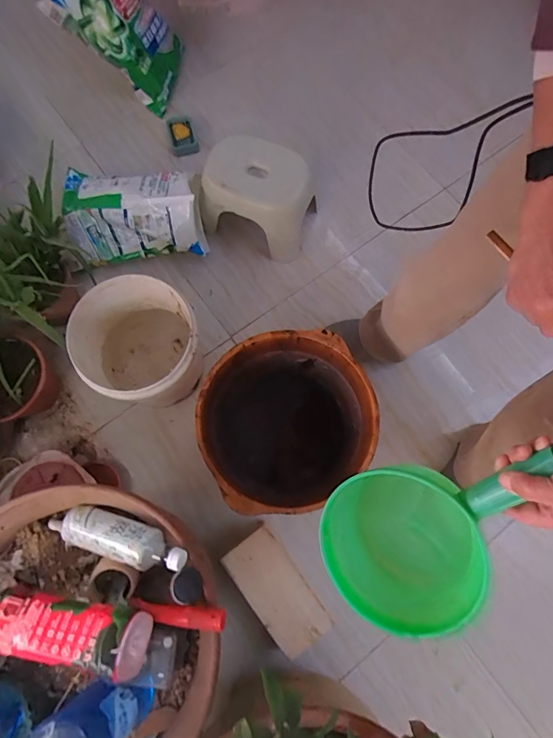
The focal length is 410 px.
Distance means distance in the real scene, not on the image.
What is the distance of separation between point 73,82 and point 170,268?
2.360 ft

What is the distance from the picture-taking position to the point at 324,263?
1198 millimetres

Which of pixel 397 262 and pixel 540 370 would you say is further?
pixel 397 262

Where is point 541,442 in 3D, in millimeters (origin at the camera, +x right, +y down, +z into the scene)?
(247, 69, 385)

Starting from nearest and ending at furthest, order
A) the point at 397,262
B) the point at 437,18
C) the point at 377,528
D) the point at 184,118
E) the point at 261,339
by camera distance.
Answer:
1. the point at 377,528
2. the point at 261,339
3. the point at 397,262
4. the point at 184,118
5. the point at 437,18

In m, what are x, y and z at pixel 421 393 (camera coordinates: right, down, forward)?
(0.390, 0.065, 1.114)

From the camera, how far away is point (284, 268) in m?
1.20

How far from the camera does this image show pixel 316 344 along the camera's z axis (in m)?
0.90

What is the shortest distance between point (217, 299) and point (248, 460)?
47.6 cm

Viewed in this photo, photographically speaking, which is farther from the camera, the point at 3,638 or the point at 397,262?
the point at 397,262

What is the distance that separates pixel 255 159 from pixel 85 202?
455 mm

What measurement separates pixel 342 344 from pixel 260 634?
26.81 inches

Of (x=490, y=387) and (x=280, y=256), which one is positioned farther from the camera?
(x=280, y=256)

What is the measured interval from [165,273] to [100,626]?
0.88 m

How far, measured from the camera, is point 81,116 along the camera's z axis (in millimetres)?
1344

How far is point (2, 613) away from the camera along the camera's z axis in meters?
0.58

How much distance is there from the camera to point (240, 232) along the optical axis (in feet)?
3.73

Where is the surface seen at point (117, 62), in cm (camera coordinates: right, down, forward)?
(-47.4, -91.6, 123.5)

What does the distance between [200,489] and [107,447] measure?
0.871 ft

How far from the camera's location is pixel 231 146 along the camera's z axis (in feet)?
3.50

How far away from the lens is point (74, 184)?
1147mm

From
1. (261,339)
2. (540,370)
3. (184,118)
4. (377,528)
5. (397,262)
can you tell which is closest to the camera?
(377,528)

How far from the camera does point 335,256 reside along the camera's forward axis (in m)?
1.20
